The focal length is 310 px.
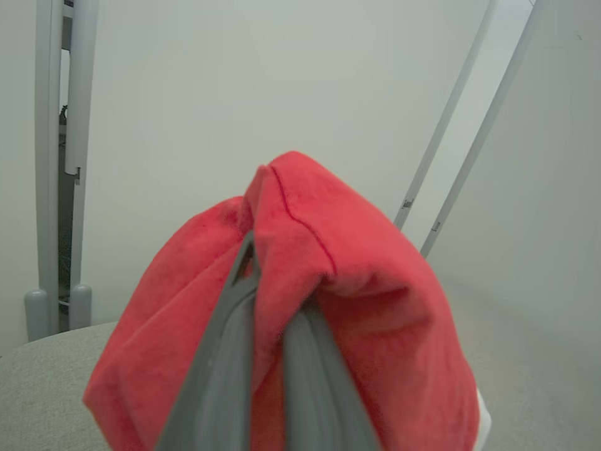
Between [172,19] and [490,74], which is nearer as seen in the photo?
[172,19]

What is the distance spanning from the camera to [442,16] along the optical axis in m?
0.829

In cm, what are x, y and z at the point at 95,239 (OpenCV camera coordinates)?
(-41.7, 2.9, 58.1)

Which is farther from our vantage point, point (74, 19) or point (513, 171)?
point (513, 171)

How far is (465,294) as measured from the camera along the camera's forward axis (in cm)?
86.0

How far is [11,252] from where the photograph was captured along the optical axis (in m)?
0.497

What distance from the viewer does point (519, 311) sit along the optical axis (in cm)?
89.6

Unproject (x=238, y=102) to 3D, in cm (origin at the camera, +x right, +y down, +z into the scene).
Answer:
(-12.8, -25.4, 62.1)

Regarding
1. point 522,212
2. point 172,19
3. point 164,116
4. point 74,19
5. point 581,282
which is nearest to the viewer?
point 74,19

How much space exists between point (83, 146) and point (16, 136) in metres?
0.095

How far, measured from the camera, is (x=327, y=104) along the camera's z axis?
0.755 m

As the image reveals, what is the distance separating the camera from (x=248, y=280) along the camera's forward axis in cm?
7.8

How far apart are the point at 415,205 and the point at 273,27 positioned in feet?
2.656

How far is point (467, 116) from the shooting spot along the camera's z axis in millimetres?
992

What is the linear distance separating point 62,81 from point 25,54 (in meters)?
0.055

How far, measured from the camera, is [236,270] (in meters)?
0.080

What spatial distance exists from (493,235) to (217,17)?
0.922 meters

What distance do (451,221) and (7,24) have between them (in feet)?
3.808

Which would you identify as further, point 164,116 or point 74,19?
point 164,116

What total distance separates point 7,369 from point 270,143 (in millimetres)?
604

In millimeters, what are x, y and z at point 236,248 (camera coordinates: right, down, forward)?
(-21, 8, 99)

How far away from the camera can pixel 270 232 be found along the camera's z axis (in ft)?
0.246

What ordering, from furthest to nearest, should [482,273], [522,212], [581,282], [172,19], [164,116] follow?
[482,273] → [522,212] → [581,282] → [164,116] → [172,19]
